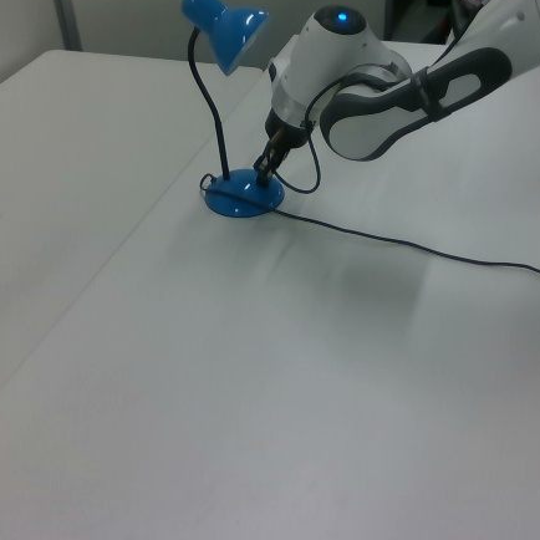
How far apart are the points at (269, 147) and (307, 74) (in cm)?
17.0
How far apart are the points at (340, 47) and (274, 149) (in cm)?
22.9
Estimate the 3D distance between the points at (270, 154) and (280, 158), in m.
0.032
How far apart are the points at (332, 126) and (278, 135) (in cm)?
17.9
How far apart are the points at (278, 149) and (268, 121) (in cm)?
4.7
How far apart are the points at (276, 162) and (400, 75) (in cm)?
27.5
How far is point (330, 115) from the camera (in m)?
1.008
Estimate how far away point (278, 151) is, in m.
1.194
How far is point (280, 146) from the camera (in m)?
1.185
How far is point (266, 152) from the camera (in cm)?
120.1
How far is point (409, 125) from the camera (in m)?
0.973
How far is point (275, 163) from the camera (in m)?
1.244
